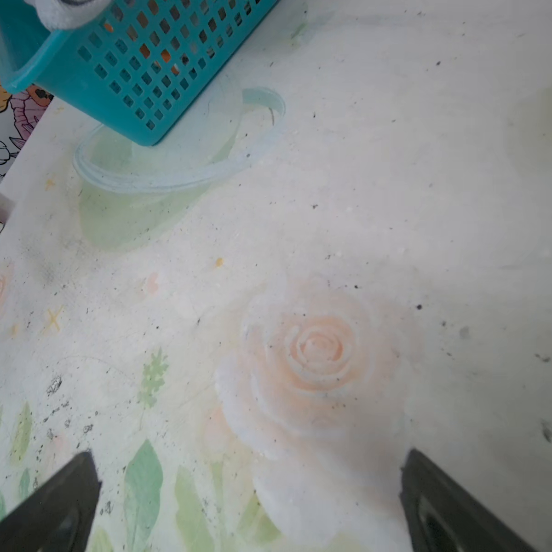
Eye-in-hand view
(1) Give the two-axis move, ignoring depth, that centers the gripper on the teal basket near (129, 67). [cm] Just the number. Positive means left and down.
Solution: (8.2, -12.3)
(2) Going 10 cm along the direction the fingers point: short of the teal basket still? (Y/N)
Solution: Y
